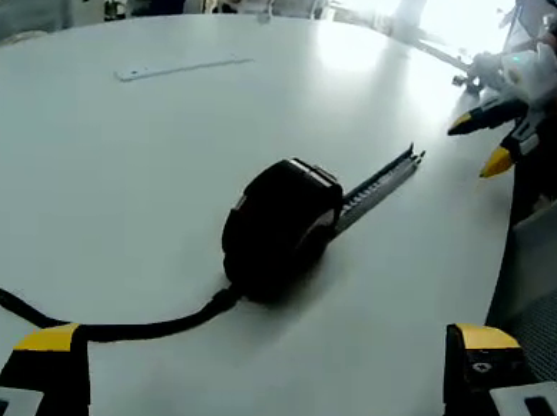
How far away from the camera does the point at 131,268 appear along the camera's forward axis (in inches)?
7.89

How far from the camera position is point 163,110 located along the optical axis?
1.219ft

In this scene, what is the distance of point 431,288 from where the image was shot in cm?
24.1

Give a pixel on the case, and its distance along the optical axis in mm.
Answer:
(278, 225), 173 mm

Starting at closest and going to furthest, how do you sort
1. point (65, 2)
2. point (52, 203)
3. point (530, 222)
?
point (52, 203)
point (530, 222)
point (65, 2)

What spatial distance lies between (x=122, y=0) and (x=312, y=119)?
10.355 feet

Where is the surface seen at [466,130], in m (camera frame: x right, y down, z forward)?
(0.273, -0.107, 0.371)

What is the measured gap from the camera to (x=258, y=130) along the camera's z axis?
0.377 meters

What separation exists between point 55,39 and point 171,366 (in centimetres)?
91.2

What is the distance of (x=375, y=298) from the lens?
225mm

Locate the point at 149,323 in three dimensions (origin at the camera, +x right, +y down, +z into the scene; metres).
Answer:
(-0.081, 0.075, 0.171)

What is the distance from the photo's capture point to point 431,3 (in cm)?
361.1

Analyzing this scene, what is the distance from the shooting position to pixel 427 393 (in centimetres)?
16.7

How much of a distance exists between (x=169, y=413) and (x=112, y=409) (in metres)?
0.034

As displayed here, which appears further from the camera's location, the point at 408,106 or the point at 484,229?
the point at 408,106

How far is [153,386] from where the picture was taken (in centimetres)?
14.6

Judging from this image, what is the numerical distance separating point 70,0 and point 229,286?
117.6 centimetres

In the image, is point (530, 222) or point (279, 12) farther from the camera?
point (279, 12)
